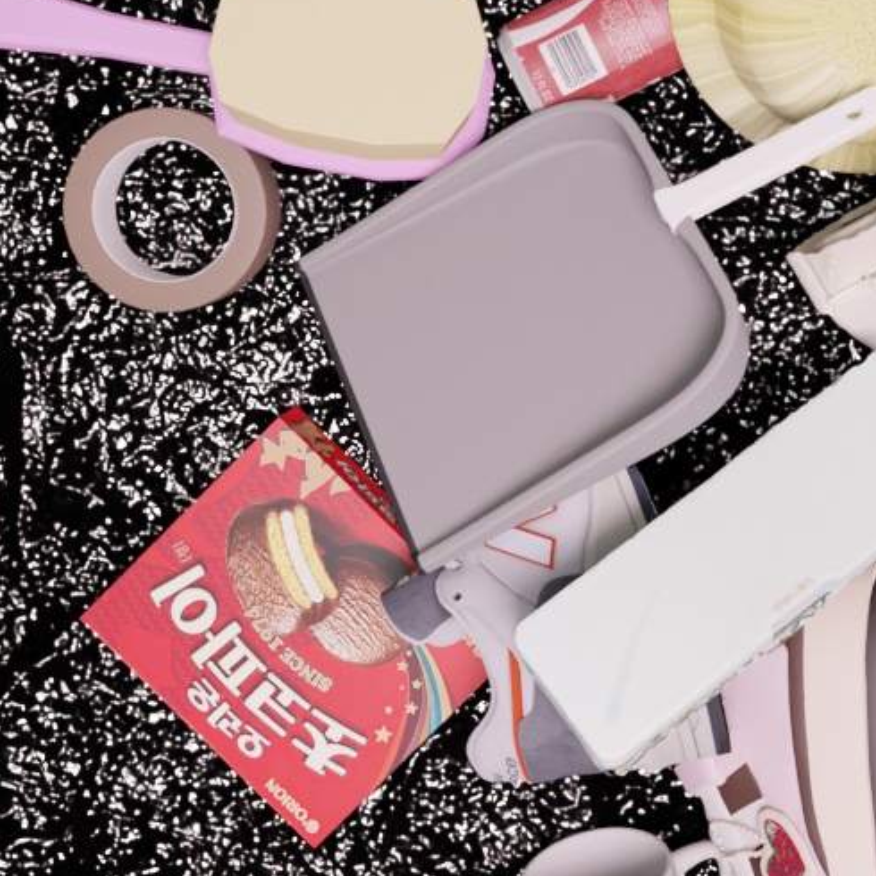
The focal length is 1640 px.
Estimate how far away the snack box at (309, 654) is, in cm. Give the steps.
Edge pixels: (183, 512), (421, 743)
Actual size ≈ 15.6 cm
Size in pixels = √((421 - 183)² + (743 - 512)²) = 332 px
Distance = focal length × actual size / size in pixels = 1640 × 15.6 / 332 = 77.1 cm
